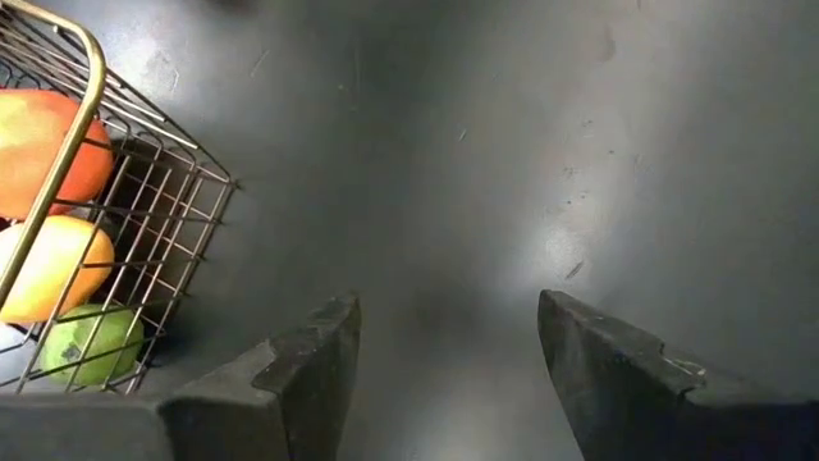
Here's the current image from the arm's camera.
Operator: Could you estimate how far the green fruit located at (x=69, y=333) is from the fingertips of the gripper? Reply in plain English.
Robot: Looks like 22.5 cm.
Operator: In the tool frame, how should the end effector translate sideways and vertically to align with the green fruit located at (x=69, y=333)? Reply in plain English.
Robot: It's 19.4 cm to the left and 6.9 cm down in the gripper's frame.
